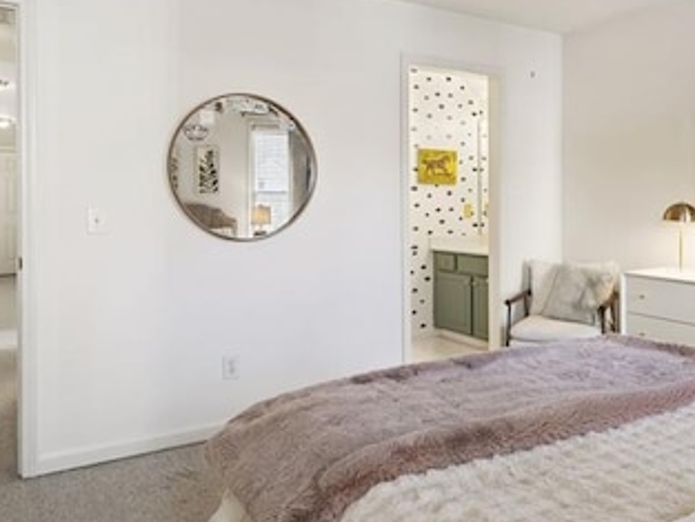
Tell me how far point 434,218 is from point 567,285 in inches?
75.8

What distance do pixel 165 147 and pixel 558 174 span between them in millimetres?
2731

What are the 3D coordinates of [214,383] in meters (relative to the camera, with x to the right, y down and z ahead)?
(-0.65, 0.61, 3.52)

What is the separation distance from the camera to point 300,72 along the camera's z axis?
360 cm

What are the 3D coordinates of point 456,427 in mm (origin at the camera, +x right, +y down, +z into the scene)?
(259, 379, 1486)

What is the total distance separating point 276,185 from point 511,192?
5.64ft

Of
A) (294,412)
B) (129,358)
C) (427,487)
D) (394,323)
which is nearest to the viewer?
(427,487)

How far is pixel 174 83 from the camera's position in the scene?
131 inches

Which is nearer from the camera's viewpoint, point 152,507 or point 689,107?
point 152,507

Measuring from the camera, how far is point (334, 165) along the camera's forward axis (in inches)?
147

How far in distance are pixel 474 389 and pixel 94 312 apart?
2.07 m

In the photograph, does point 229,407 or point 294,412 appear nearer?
point 294,412

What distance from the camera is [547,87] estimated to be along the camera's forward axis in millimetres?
4453

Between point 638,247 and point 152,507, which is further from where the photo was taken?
point 638,247

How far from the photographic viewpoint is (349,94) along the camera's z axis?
3742 millimetres

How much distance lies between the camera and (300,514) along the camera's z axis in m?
1.32

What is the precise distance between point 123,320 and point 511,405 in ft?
7.22

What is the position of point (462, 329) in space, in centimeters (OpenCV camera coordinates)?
(99, 56, 533)

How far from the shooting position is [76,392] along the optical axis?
10.7 feet

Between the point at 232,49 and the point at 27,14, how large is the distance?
89 centimetres

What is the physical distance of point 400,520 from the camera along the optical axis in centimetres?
121

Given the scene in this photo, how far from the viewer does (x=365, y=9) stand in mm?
3730

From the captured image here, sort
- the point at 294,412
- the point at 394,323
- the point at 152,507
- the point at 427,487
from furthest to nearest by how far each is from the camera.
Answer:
1. the point at 394,323
2. the point at 152,507
3. the point at 294,412
4. the point at 427,487
